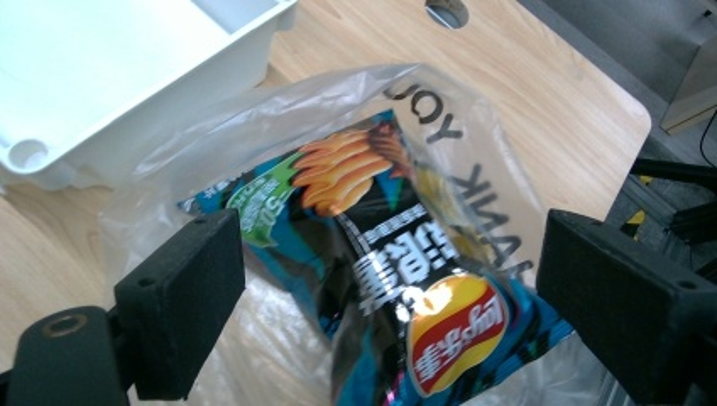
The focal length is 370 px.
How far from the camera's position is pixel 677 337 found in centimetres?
6.1

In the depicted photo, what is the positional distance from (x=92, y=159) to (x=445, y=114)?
0.229 meters

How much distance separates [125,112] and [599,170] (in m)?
0.394

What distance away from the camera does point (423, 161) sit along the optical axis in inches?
11.20

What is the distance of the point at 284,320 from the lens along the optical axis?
9.63 inches

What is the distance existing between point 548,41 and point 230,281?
444 mm

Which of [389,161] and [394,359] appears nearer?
[394,359]

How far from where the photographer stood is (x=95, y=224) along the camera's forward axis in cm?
24.1

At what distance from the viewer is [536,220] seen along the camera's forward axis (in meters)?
0.243

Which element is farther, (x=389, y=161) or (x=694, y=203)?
(x=694, y=203)

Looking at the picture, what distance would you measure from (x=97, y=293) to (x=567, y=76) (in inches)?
18.23

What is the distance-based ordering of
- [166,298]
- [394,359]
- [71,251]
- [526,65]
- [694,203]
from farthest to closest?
[694,203] → [526,65] → [71,251] → [394,359] → [166,298]

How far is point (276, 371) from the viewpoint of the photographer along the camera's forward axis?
23.3 cm

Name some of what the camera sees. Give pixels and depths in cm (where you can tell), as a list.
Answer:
- clear plastic bag [256,142]
- chip packet [398,279]: 16.5 cm

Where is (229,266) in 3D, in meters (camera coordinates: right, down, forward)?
(-0.031, 0.015, 0.089)

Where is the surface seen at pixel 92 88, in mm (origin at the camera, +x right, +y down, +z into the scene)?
(-195, -84, 268)

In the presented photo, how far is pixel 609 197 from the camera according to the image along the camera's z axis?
349 millimetres

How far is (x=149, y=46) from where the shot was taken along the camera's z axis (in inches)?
11.39
